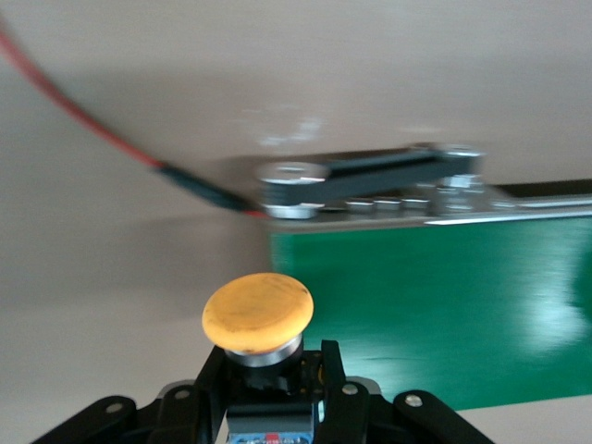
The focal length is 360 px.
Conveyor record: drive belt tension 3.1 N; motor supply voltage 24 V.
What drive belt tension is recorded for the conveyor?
The recorded drive belt tension is 3.1 N.
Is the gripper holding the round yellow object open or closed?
Closed on the object
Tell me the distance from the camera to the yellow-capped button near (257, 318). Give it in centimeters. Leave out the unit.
11.6
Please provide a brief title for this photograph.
Robot Gripper Near a Conveyor
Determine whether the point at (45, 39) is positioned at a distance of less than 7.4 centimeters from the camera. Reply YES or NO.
NO.
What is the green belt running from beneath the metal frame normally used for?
Conveying items
